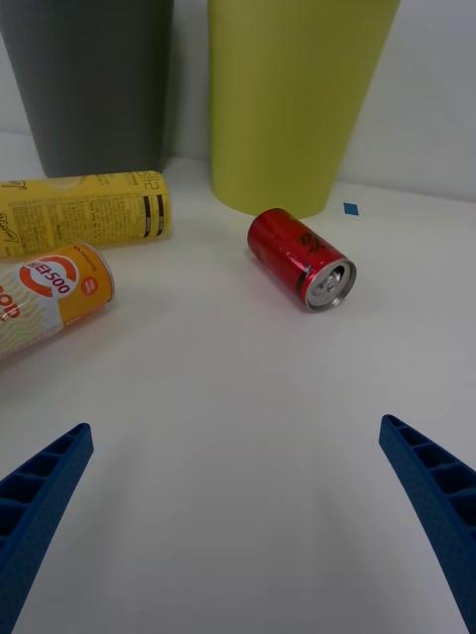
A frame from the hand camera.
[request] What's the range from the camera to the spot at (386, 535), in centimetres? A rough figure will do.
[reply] 20 centimetres.
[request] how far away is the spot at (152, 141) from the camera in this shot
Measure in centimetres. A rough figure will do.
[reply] Roughly 50 centimetres from the viewpoint.
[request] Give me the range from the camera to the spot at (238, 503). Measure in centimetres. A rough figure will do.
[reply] Somewhere near 21 centimetres.
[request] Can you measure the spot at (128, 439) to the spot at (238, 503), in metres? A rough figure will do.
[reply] Somewhere around 0.07 metres.
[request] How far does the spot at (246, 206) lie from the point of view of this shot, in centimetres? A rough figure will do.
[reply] Close to 48 centimetres.
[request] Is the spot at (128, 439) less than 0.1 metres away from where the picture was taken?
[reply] no
